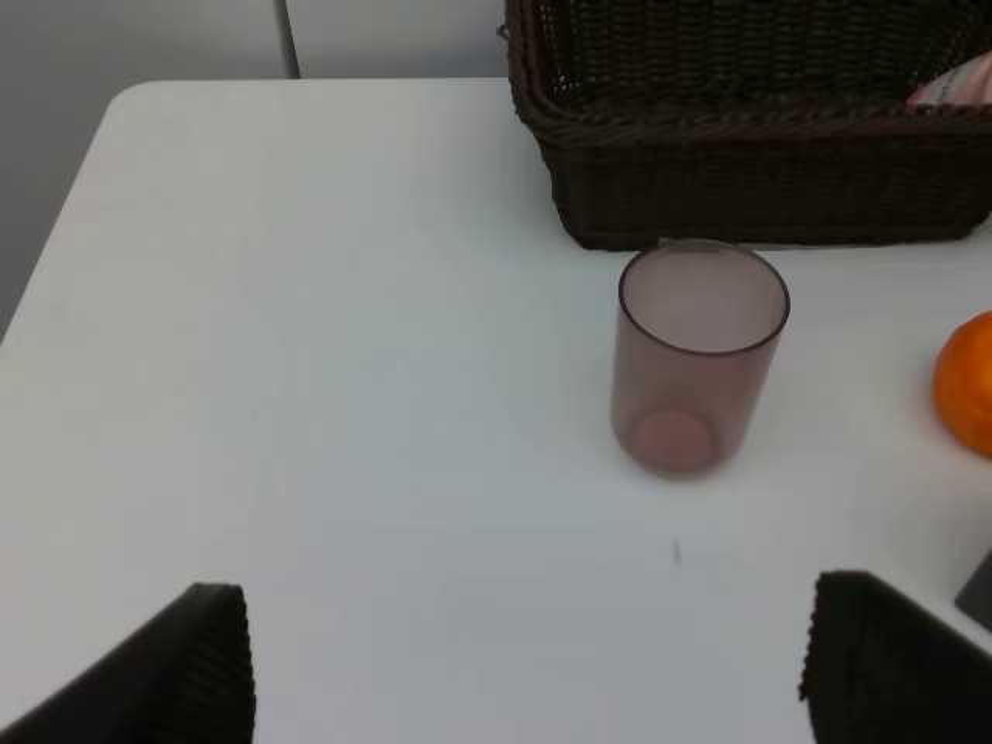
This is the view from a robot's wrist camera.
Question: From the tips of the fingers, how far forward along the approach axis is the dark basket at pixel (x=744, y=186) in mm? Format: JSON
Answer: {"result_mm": 389}

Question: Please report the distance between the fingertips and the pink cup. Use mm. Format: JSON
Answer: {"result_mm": 252}

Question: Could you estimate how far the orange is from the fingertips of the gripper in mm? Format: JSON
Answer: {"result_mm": 371}

